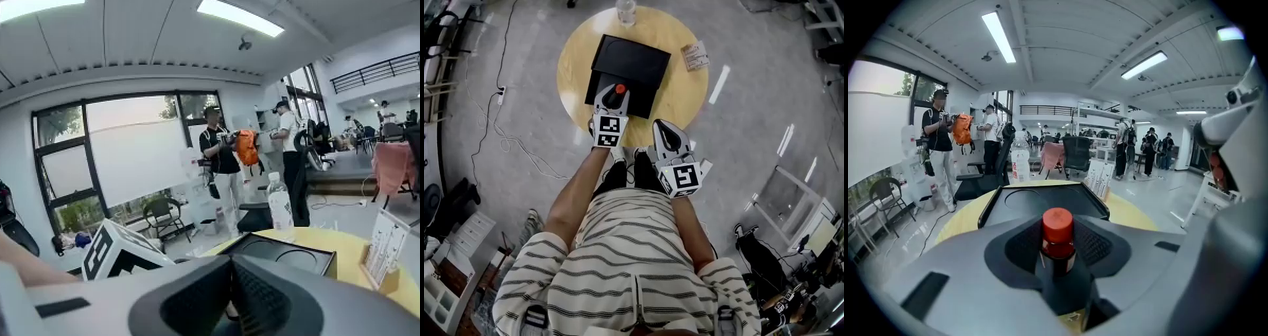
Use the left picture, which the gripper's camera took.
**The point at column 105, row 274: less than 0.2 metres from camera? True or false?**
true

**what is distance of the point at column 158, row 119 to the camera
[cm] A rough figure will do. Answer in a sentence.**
The point at column 158, row 119 sits 290 centimetres from the camera.

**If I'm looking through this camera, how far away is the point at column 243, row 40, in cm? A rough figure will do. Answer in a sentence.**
The camera sees the point at column 243, row 40 at a depth of 188 centimetres.

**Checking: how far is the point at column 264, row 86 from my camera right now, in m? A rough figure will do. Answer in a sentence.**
Measured from the camera, the point at column 264, row 86 is 3.63 metres away.

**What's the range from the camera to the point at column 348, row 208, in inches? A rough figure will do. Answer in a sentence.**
From the viewpoint of this photo, the point at column 348, row 208 is 63 inches away.

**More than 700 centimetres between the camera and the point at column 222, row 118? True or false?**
false

